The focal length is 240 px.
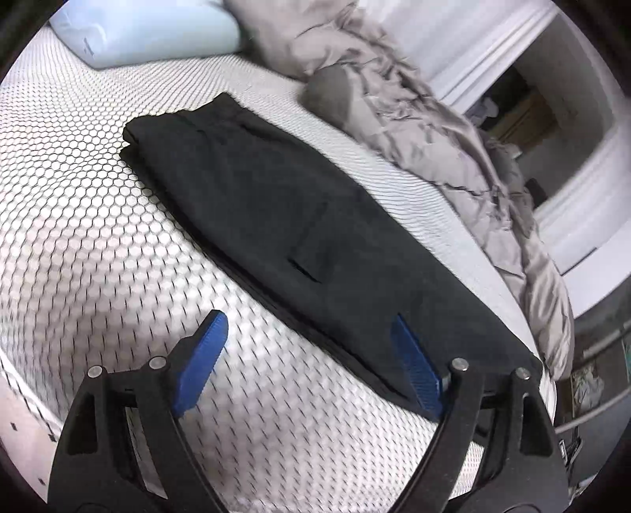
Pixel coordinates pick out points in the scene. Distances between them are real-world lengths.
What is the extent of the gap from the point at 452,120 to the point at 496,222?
399 millimetres

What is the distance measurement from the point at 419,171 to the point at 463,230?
223mm

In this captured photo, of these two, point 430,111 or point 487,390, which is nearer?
point 487,390

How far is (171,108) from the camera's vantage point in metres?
0.26

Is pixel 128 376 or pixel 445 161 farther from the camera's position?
pixel 445 161

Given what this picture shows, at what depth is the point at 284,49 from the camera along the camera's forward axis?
503 millimetres

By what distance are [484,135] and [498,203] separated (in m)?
0.57

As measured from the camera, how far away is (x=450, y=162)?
2.073 feet

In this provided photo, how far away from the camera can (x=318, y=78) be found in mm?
481

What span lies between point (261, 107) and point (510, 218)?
33.12 inches

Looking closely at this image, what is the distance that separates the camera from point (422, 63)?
1365mm

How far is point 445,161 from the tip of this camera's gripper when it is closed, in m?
0.73

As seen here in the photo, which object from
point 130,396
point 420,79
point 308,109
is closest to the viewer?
point 130,396

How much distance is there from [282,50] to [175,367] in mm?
744

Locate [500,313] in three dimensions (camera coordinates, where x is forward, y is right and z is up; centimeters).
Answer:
(48.3, 51.2, -16.2)

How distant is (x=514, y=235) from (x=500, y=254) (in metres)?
0.10

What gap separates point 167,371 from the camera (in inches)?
2.66

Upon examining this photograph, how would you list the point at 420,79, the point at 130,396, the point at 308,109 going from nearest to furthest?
the point at 130,396, the point at 308,109, the point at 420,79

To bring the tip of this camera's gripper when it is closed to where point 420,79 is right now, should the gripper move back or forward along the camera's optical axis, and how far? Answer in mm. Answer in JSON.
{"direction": "forward", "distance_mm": 553}

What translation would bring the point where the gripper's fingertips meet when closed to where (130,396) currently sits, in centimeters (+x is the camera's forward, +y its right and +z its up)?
(-7.7, -5.9, -1.3)

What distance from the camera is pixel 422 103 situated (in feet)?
2.32

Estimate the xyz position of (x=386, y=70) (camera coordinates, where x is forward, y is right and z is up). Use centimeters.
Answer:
(64.1, 27.2, 63.4)

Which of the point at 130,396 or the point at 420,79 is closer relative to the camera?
the point at 130,396

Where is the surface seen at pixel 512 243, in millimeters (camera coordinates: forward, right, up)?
(600, 684, 31)

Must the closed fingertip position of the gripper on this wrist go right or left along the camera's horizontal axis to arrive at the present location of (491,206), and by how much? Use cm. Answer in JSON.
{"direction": "right", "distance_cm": 62.0}

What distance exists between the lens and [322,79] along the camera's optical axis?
481mm

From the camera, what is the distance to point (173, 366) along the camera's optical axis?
0.07 meters
